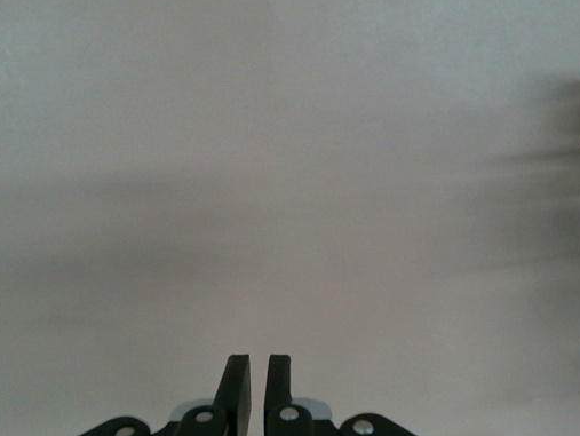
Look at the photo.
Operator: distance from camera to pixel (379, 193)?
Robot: approximately 54.4 centimetres
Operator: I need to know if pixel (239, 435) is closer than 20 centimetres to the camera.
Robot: yes
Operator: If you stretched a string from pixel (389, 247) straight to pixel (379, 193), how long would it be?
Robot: approximately 7.2 centimetres
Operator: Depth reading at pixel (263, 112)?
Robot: approximately 51.3 centimetres
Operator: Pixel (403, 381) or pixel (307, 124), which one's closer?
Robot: pixel (307, 124)
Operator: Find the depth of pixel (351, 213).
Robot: approximately 55.0 centimetres
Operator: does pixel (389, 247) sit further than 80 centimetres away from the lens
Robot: no
